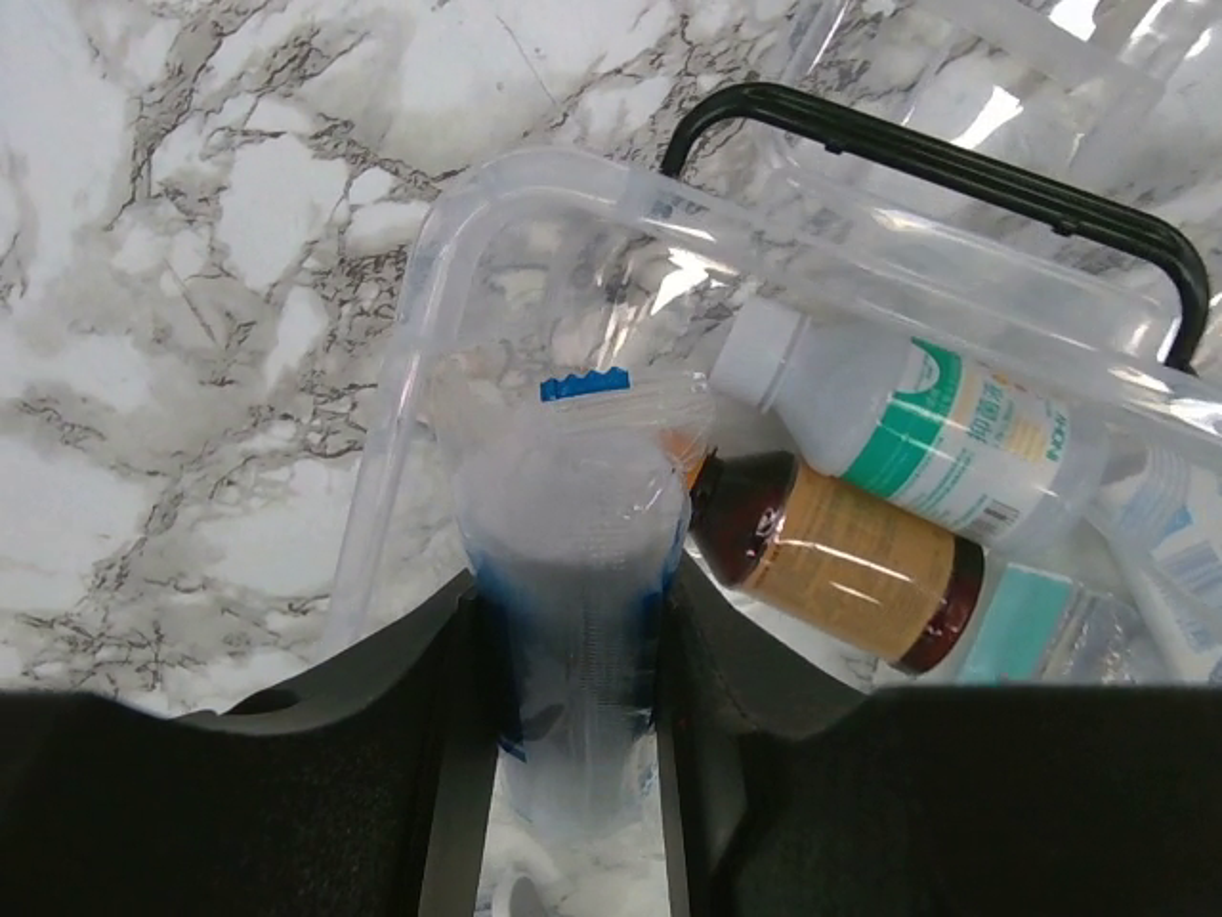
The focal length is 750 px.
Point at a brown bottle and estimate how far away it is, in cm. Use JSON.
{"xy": [791, 535], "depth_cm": 20.2}
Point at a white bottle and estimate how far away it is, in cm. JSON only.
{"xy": [898, 415], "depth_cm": 18.7}
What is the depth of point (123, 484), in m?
0.306
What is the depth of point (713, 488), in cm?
21.4
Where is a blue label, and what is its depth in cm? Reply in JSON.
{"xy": [1024, 612], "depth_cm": 23.2}
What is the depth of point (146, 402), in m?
0.292
